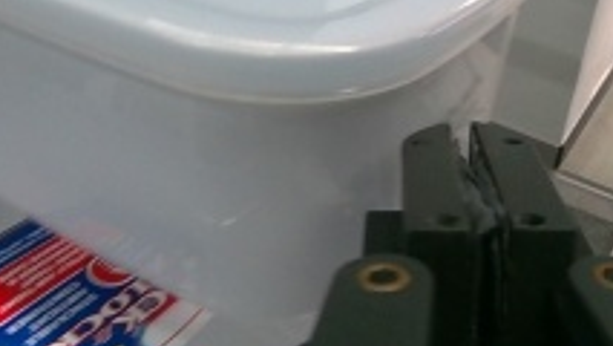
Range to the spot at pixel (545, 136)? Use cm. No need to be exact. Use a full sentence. The spot at pixel (545, 136) appears at a camera distance of 164 cm.
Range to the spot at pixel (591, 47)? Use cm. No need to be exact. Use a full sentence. The spot at pixel (591, 47) appears at a camera distance of 148 cm.
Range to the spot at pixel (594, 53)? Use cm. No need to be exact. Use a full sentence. The spot at pixel (594, 53) appears at a camera distance of 154 cm.
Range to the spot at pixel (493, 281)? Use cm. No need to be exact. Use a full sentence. The spot at pixel (493, 281) appears at a camera distance of 8 cm.
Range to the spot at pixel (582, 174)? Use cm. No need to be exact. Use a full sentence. The spot at pixel (582, 174) appears at a camera distance of 163 cm.
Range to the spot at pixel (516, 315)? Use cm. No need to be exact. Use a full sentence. The spot at pixel (516, 315) appears at a camera distance of 8 cm.
